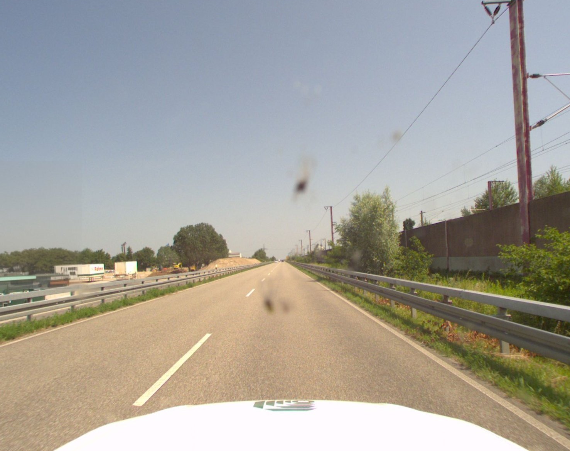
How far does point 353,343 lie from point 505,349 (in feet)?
7.72

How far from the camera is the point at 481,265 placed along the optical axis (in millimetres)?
19251

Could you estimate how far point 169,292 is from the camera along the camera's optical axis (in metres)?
18.3

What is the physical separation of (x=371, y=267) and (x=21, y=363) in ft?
67.5

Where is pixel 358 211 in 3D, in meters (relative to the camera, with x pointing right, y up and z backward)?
(5.01, 0.89, -25.79)

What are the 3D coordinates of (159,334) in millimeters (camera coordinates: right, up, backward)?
(-2662, -2279, -7741)

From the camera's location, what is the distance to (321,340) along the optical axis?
22.5 ft

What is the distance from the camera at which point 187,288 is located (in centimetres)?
2134

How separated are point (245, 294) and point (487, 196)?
2806 inches

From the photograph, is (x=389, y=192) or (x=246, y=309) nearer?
(x=246, y=309)

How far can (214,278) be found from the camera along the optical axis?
30.3 metres

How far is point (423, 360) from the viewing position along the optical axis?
214 inches

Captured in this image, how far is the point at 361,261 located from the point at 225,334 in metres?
17.6

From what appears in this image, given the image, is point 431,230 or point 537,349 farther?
point 431,230

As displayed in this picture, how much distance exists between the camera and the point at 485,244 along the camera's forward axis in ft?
62.1

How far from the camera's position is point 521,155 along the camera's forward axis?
16.0 meters

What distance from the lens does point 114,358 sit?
18.8 ft

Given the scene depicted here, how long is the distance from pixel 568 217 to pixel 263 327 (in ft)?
39.6

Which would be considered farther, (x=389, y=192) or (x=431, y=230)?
(x=431, y=230)

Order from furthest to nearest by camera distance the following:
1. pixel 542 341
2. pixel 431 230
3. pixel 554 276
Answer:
pixel 431 230
pixel 554 276
pixel 542 341

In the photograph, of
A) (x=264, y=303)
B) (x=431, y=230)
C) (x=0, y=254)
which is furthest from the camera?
(x=0, y=254)

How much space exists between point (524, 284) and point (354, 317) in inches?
152

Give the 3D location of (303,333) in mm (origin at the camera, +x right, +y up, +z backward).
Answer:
(384, -2183, -7494)
